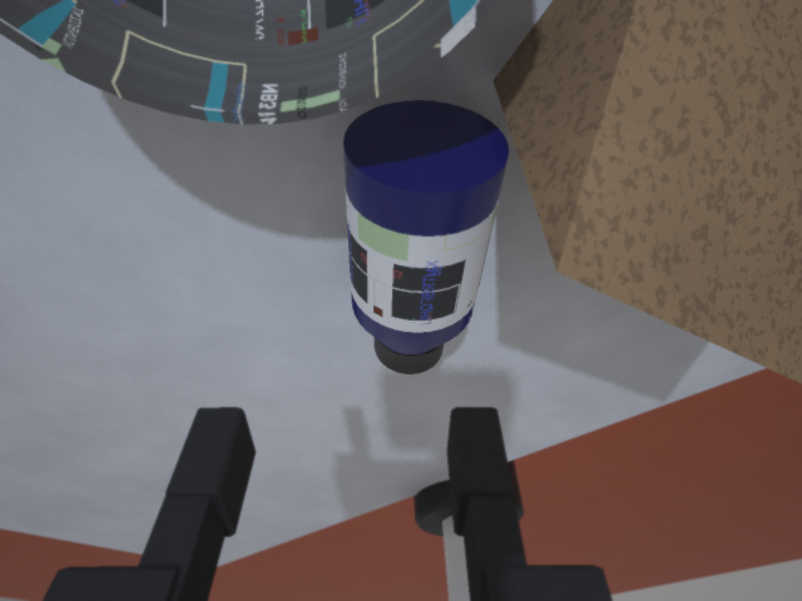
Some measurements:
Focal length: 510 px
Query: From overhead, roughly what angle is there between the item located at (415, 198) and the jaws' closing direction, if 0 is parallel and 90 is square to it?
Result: 88°
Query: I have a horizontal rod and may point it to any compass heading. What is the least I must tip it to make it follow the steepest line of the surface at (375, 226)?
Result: 39°
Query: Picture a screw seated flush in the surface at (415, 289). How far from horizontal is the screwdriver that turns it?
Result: 85°
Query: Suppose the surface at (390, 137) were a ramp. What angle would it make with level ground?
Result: 90°
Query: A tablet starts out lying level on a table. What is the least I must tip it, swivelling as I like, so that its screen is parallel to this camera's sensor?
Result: 49°
